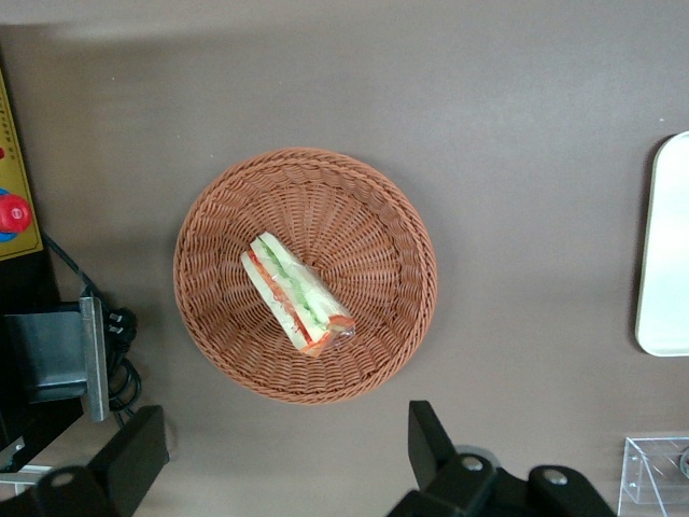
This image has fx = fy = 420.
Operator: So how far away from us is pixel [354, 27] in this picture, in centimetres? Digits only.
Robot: 44.7
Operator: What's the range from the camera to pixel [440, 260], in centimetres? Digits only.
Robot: 50.0
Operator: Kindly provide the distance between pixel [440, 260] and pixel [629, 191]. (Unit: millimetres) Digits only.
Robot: 225
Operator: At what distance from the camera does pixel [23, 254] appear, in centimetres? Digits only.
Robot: 46.4
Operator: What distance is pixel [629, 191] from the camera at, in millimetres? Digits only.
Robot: 471
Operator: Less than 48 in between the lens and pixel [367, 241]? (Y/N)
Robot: Y
